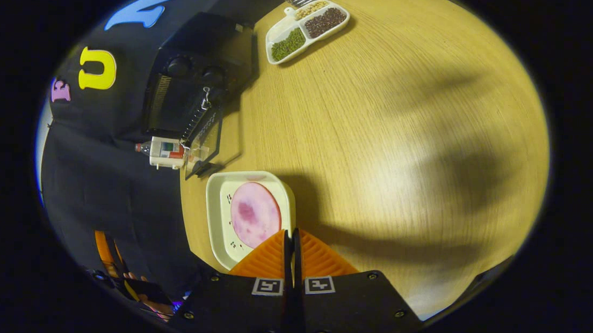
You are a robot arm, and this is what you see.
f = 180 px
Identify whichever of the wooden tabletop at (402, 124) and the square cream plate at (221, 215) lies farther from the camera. square cream plate
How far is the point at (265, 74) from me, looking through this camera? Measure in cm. 25.7
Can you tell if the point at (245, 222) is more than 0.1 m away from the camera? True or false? True.
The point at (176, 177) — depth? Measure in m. 0.831
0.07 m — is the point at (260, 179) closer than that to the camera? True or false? False.
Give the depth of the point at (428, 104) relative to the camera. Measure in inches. 4.0
